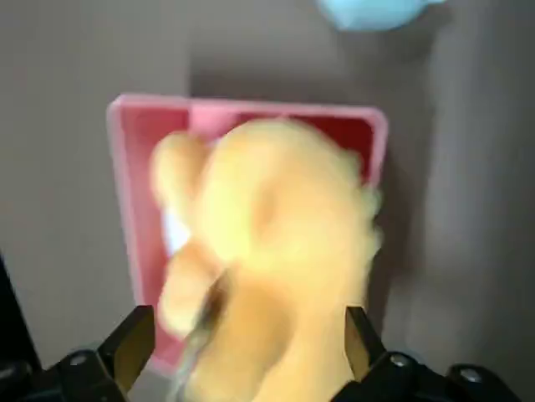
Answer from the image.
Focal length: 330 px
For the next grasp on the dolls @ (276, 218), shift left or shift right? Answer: right
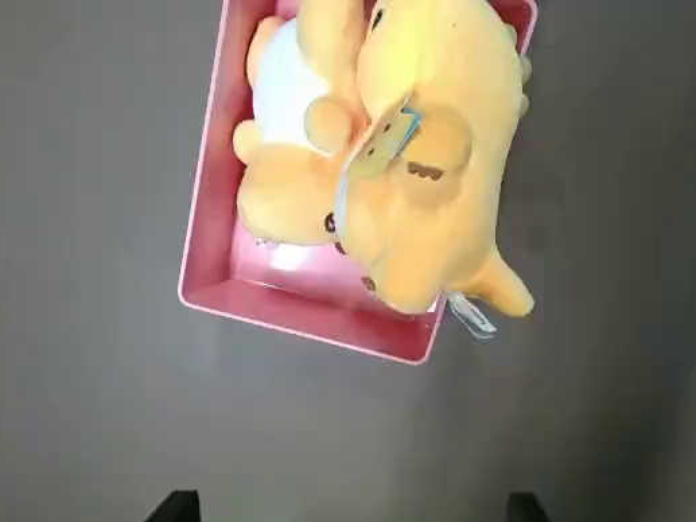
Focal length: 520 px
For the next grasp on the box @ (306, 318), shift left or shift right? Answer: left
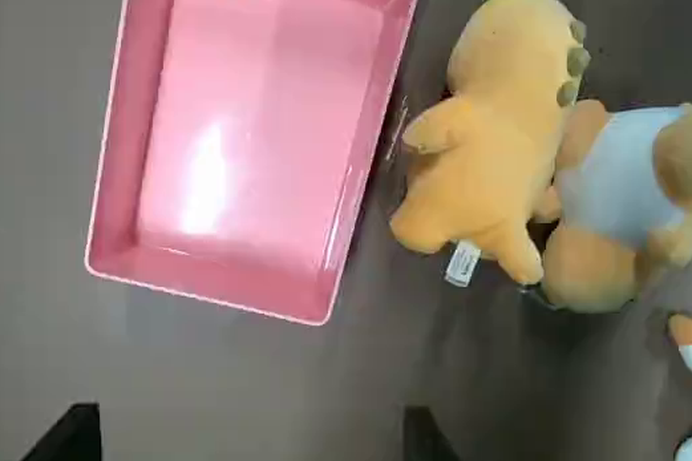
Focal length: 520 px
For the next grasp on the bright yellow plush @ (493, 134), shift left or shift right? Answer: right
